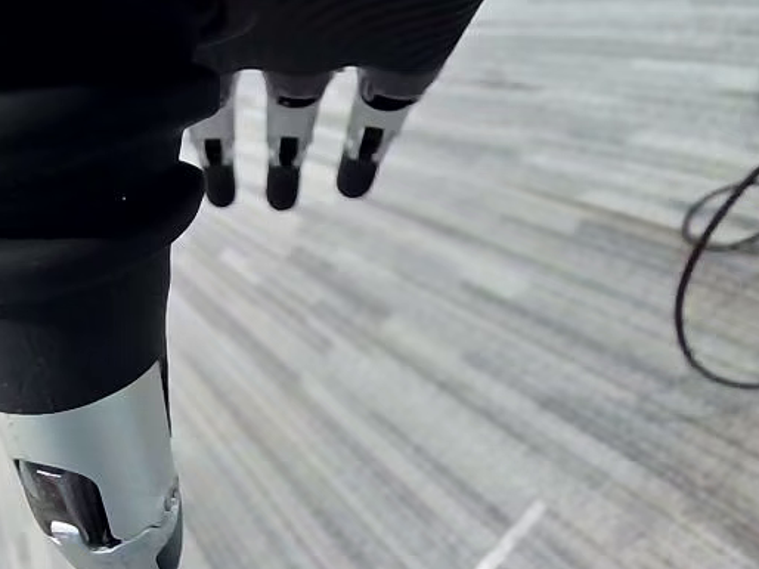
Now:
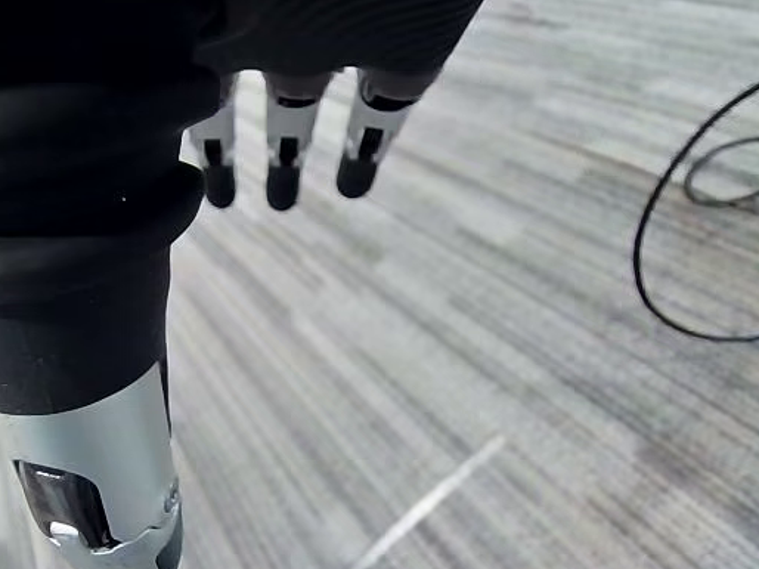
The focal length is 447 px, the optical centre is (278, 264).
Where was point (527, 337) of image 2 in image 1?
[552, 393]
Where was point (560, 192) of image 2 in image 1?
[561, 243]
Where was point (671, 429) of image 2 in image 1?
[714, 483]
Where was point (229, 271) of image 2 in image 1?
[231, 336]
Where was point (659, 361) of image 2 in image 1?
[690, 411]
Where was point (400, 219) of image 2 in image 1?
[404, 276]
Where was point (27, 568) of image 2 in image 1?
out of view
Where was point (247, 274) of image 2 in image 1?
[250, 339]
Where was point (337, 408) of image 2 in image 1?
[359, 481]
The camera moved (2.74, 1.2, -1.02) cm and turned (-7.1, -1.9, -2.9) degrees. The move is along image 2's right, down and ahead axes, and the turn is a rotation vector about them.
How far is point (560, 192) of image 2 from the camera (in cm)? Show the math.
In image 1: (561, 243)
Lens distortion: small
Corrected for the turn = (561, 243) rotated by (7.1, 1.9, 2.9) degrees = (588, 201)
Shift in x = 588 - 560 = 28 px
Pixels from centre = 588 - 278 = 310 px
Depth = (focal length * move right - pixels from centre * move ahead) / shift = (447 * 2.74 - 310 * (-1.02)) / 28 = (1224.78 - (-316.2)) / 28 = 1540.98 / 28 = 55.0 cm
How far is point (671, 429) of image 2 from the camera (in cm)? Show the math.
In image 1: (714, 483)
Lens distortion: too large to triangulate
Estimated depth ~ 39.1 cm
